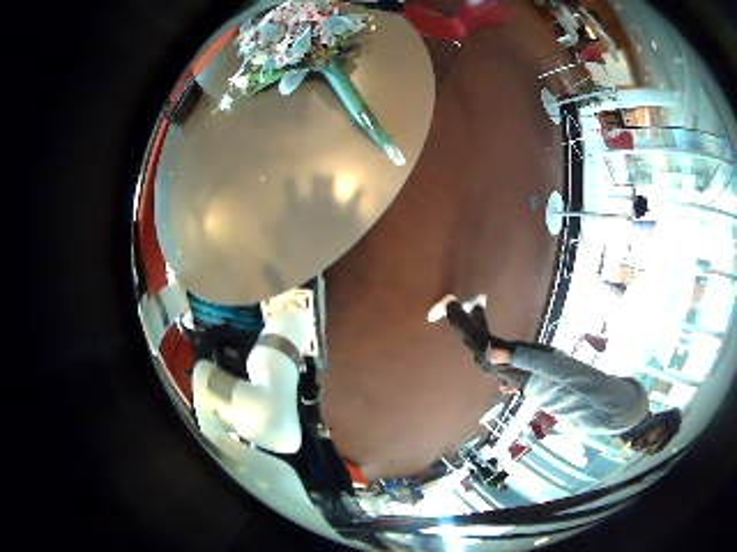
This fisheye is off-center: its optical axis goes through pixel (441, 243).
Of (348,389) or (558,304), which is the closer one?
(348,389)

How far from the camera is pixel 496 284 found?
1.624 metres

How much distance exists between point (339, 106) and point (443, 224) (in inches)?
40.28

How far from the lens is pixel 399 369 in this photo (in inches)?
47.71

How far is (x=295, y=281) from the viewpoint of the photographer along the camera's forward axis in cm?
25.2

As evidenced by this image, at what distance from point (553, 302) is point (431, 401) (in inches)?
83.98

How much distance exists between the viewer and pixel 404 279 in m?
1.148

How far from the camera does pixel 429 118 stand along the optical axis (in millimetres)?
335

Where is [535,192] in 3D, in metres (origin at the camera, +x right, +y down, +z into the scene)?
(1.061, -0.584, 1.786)

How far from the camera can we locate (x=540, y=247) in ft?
6.476

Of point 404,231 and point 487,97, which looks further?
point 487,97

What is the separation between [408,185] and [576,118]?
9.766 ft

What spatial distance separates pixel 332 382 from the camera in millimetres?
936

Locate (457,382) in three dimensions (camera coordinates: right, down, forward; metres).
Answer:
(0.161, 1.556, 1.583)

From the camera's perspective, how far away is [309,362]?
16.50 inches

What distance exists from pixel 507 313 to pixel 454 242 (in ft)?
3.797

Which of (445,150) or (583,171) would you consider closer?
(445,150)
